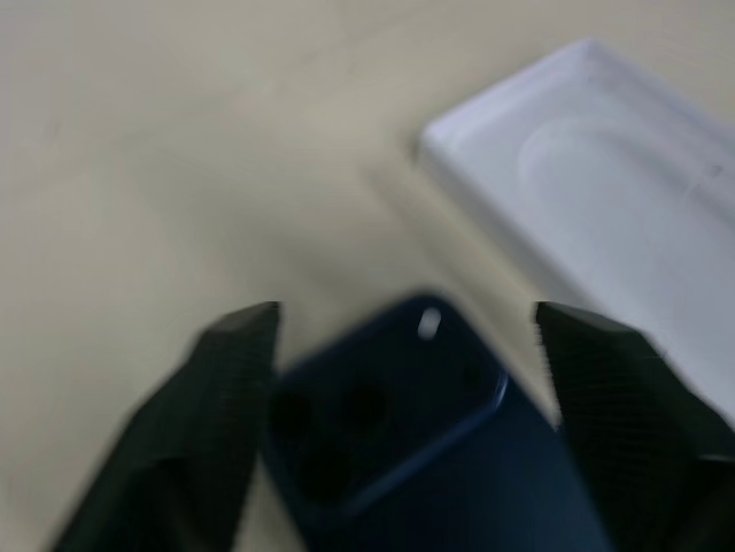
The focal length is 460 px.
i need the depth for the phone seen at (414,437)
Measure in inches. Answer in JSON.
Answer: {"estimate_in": 5.0}
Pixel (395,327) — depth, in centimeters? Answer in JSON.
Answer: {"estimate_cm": 14.3}
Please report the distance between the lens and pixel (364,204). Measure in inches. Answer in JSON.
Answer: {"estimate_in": 6.8}
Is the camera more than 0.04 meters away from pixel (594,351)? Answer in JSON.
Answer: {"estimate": true}
